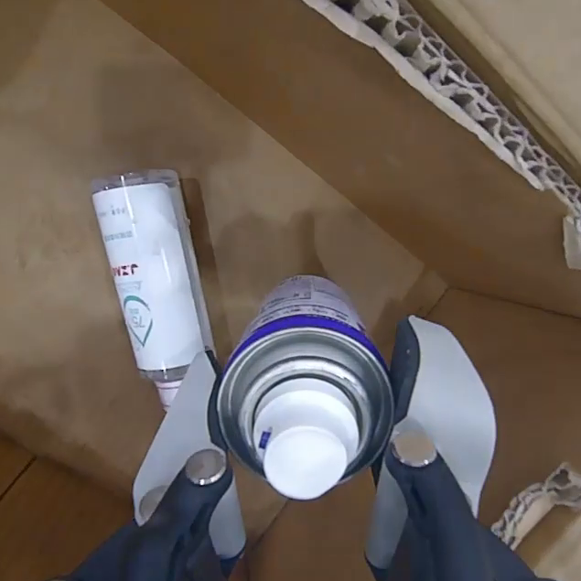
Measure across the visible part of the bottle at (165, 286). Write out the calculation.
True size ≈ 3.7 cm
Edges: (118, 297), (198, 279)
Apparent size = sqrt((198 - 118)^2 + (297 - 279)^2) = 82 px
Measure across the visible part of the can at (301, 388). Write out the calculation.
True size ≈ 3.8 cm
Edges: (223, 436), (372, 345)
Apparent size = sqrt((372 - 223)^2 + (436 - 345)^2) = 175 px
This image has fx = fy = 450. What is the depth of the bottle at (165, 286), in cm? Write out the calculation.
Depth = focal length * true size / apparent size = 450 * 3.7 / 82 = 20.3 cm
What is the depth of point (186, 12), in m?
0.147
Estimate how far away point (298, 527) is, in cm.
25.2
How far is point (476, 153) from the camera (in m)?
0.109
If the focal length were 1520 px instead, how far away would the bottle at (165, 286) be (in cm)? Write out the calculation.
Depth = focal length * true size / apparent size = 1520 * 3.7 / 82 = 68.6 cm
